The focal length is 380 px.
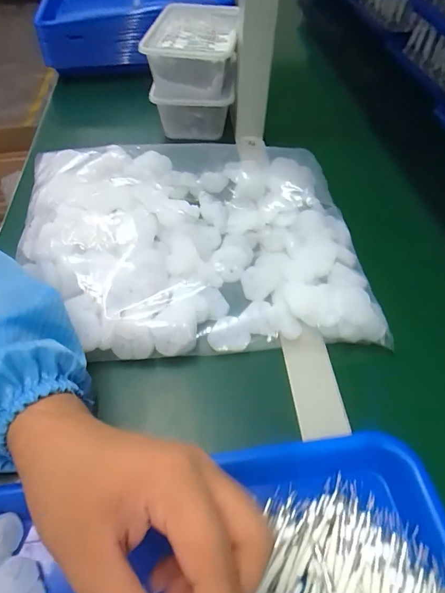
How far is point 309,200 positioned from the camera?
42.6 centimetres

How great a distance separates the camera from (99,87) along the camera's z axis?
2.041ft

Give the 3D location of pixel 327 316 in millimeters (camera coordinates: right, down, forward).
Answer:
(92, 18, 342)

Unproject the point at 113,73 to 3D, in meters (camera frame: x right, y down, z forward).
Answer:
(-0.188, -0.384, 0.644)

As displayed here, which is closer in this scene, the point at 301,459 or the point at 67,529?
the point at 67,529

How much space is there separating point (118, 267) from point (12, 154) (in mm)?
761

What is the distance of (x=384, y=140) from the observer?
2.524ft

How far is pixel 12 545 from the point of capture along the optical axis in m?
0.24

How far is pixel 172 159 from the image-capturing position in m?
0.46

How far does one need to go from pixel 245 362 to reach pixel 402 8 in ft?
3.03

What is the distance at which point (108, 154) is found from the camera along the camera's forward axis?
423 millimetres

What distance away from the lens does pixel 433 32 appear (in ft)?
2.33

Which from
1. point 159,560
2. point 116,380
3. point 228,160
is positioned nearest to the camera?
point 159,560

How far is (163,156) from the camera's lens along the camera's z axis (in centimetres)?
45.5

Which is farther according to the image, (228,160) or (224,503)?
(228,160)

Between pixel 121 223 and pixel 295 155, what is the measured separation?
0.26 metres

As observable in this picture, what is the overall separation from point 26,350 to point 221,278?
0.20m

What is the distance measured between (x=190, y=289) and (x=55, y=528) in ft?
0.71

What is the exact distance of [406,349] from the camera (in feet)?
2.15

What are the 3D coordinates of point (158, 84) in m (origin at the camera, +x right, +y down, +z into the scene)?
(-0.082, -0.272, 0.483)

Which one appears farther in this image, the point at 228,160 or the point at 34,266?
the point at 228,160

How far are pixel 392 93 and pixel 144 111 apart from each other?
0.53 meters

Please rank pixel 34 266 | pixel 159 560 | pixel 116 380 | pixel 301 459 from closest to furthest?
pixel 159 560 → pixel 301 459 → pixel 116 380 → pixel 34 266
